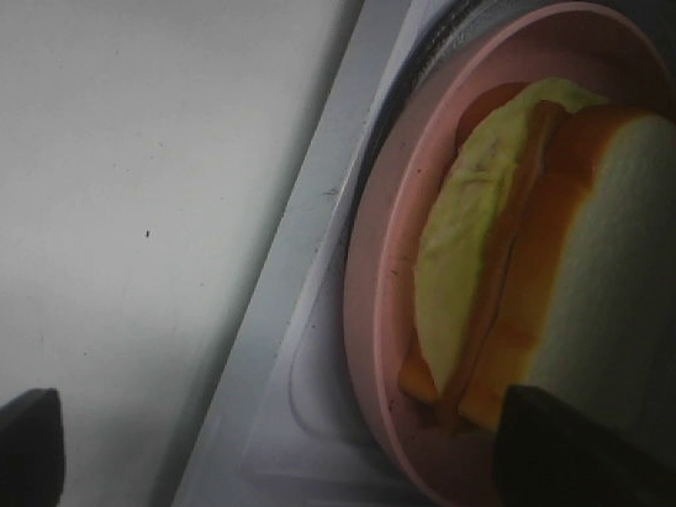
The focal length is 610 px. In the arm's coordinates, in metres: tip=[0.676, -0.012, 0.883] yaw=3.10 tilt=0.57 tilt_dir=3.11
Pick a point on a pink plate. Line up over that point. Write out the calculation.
Pink plate: at (581, 42)
Spot straight below the gripper: (71, 244)
Error right in the image ≈ 0.198 m
Error up in the image ≈ 0.072 m
Image right, in the arm's axes = (cos(yaw), sin(yaw)) = (cos(3.10), sin(3.10)) = (-0.999, 0.042)
Image up, in the arm's axes = (-sin(yaw), cos(yaw)) = (-0.042, -0.999)
Move = error right × image right + error up × image up = 0.198 × (-0.999, 0.042) + 0.072 × (-0.042, -0.999) = (-0.201, -0.064) m
Goal = tip + move = (0.676, -0.012) + (-0.201, -0.064) = (0.475, -0.076) m
Length of the move = √((-0.201)² + (-0.064)²) = 0.211 m
Lined up before moving (within 0.02 m)? 0.211 ≥ 0.02, so no
